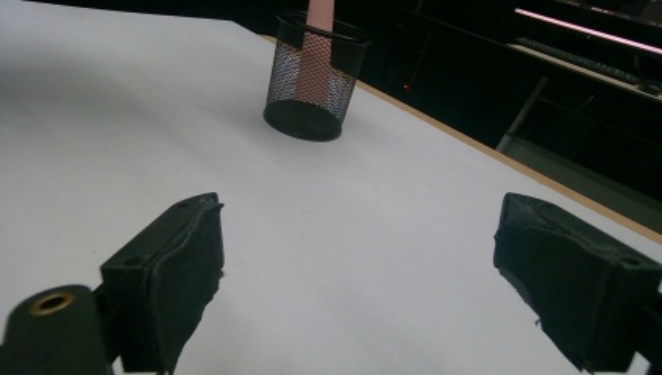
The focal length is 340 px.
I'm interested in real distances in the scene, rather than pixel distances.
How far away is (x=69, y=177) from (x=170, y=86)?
0.560 ft

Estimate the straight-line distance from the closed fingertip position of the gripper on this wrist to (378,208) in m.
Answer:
0.15

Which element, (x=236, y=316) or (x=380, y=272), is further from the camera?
(x=380, y=272)

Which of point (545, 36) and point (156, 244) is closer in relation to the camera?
point (156, 244)

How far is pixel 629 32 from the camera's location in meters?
1.23

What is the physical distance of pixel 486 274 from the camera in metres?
0.23

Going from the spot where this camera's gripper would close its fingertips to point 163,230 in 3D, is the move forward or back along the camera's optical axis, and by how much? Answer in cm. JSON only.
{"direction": "back", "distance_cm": 4.2}

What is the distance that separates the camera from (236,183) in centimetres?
24.3

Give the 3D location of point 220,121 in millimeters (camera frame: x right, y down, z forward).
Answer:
(-101, -61, 312)

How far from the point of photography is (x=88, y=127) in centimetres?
24.9

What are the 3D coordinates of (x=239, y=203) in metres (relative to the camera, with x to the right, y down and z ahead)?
(-0.060, 0.011, 0.224)

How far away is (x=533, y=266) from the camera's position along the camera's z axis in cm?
8.3

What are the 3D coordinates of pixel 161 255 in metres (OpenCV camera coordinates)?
(-0.031, 0.012, 0.062)

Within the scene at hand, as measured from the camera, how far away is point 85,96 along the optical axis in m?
0.28

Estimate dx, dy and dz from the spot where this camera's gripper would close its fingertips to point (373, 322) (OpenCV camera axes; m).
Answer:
(0.014, 0.064, 0.063)

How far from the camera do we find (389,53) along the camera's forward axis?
179.1 cm

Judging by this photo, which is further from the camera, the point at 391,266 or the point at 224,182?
the point at 224,182

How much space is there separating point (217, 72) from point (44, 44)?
0.17 m

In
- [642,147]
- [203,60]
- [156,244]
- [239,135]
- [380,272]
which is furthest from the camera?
[642,147]

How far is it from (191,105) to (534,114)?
1.64 meters

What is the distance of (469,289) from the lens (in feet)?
0.70

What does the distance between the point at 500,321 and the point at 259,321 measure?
140 millimetres

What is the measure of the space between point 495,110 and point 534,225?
5.645 feet

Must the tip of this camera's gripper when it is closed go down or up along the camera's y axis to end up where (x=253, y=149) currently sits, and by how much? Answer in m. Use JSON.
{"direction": "up", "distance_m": 0.039}

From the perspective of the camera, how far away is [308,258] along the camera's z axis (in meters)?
0.20

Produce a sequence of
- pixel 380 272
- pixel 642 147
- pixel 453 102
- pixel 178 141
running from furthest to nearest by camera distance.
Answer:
pixel 453 102 > pixel 642 147 > pixel 178 141 > pixel 380 272

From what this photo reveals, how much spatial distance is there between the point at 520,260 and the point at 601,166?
1.79 m
